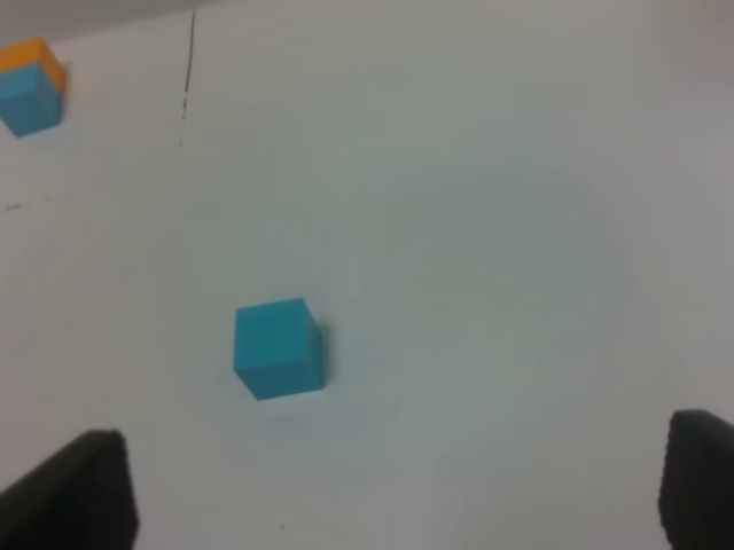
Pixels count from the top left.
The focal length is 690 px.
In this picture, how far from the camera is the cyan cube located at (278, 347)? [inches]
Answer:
Roughly 15.4 inches.
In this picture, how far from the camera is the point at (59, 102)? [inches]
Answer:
Roughly 25.4 inches.
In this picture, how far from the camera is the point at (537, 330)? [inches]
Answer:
Roughly 16.4 inches.
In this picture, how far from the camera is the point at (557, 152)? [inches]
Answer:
Roughly 19.7 inches.
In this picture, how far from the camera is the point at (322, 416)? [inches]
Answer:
Roughly 16.0 inches.
